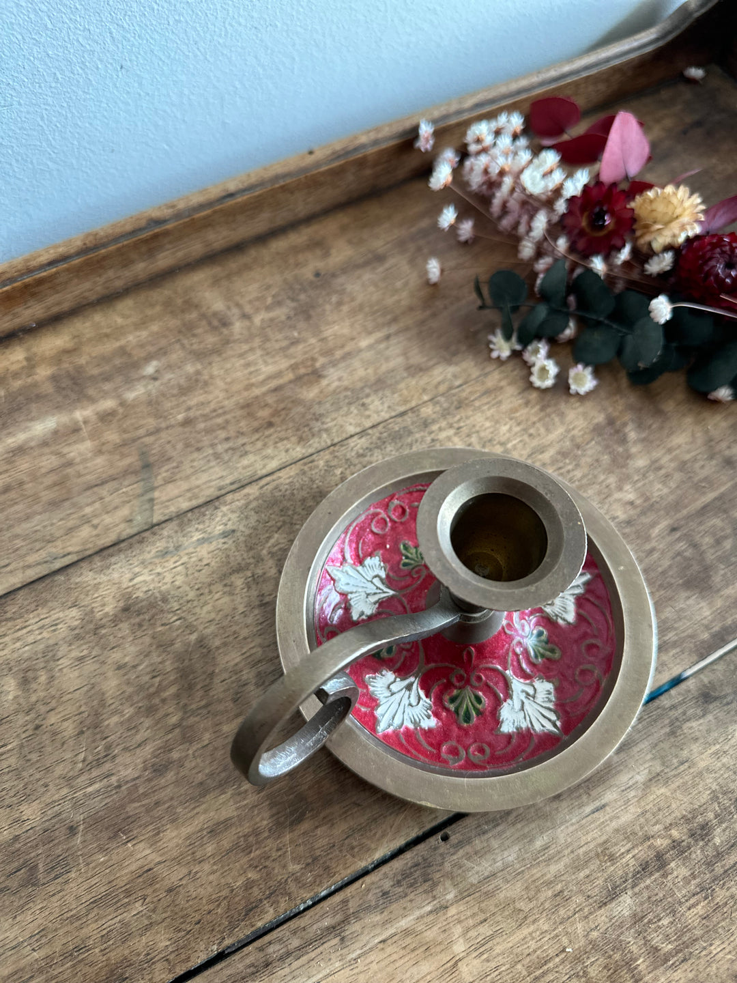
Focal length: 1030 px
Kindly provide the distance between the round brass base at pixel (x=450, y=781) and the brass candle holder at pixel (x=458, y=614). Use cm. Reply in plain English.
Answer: That's roughly 4.8 centimeters.
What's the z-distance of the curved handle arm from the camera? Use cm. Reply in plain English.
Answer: Somewhere near 25.4 centimeters.
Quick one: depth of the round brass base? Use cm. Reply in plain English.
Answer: The camera is 28.4 centimeters from the round brass base.
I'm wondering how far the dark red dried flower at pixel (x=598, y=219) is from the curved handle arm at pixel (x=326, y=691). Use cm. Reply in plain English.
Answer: Around 20.5 centimeters, point to point.
